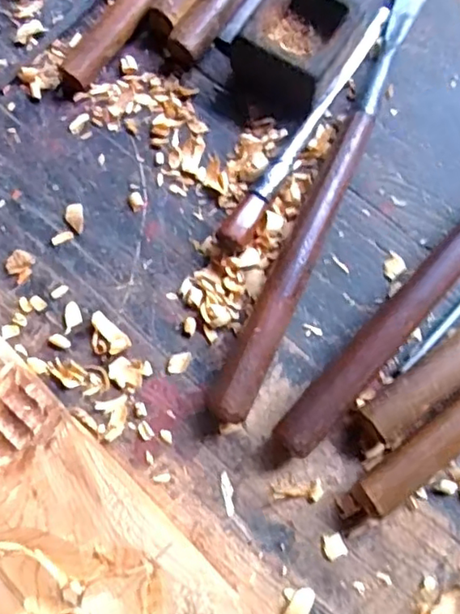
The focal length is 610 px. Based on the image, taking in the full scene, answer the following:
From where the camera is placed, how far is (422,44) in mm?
300

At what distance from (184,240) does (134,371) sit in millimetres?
64

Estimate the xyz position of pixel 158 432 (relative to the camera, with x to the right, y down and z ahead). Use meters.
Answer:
(-0.030, 0.052, 0.253)

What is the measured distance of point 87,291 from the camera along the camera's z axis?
271mm

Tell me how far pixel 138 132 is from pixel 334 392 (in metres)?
0.155

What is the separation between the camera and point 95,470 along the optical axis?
22.4 cm

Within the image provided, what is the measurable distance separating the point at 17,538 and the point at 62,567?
0.019 m

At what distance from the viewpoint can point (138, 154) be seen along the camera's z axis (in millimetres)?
290

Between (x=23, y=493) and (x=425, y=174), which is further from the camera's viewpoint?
(x=425, y=174)

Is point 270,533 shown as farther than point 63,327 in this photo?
No

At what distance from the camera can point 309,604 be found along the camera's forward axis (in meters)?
0.233

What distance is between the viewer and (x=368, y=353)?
243 millimetres

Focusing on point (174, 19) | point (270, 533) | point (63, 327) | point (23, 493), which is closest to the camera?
point (23, 493)

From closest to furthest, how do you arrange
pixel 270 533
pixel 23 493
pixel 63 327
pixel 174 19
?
pixel 23 493, pixel 270 533, pixel 63 327, pixel 174 19

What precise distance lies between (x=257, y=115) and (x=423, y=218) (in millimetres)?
92

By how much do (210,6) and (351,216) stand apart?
124 millimetres

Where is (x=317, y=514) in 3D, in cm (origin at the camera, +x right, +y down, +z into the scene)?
(3.5, 8.3, 24.4)

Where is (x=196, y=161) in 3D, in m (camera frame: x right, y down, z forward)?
(-0.016, -0.068, 0.287)

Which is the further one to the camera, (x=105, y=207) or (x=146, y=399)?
(x=105, y=207)

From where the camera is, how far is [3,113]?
0.297m

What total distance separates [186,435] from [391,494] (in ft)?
0.277

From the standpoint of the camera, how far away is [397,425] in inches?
9.46

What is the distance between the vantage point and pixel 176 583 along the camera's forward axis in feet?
0.698
